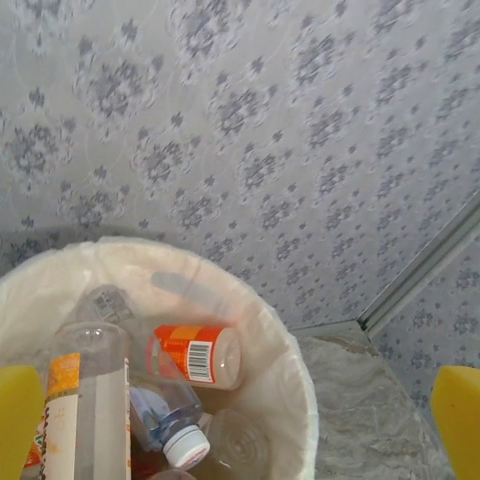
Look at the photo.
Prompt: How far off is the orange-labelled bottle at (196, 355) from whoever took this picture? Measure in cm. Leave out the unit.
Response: 36.7

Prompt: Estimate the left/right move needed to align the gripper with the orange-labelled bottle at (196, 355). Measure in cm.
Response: 3.6 to the left

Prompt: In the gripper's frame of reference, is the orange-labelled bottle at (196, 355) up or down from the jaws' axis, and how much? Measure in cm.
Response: 18.4 down

